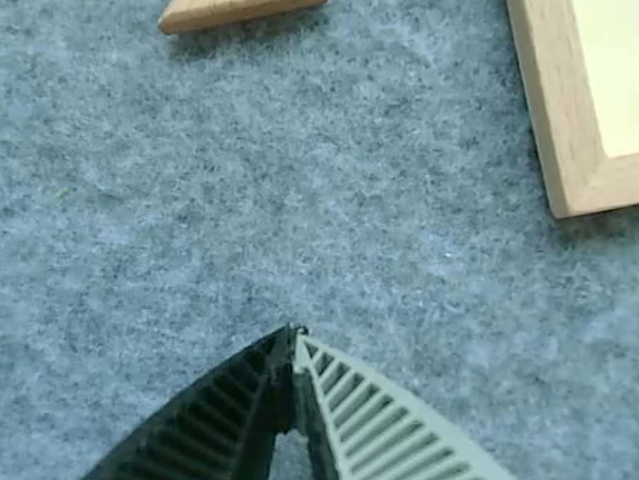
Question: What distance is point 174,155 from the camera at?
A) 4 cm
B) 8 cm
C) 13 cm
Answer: C)

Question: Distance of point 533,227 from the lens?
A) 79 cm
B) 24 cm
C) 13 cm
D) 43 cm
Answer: C)

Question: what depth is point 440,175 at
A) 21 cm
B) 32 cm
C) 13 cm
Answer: C)

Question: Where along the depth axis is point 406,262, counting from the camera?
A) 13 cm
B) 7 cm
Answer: A)

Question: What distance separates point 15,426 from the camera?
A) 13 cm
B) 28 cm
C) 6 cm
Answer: A)

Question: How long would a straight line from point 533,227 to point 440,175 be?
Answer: 2 cm

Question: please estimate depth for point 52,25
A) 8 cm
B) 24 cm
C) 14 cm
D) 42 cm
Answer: C)

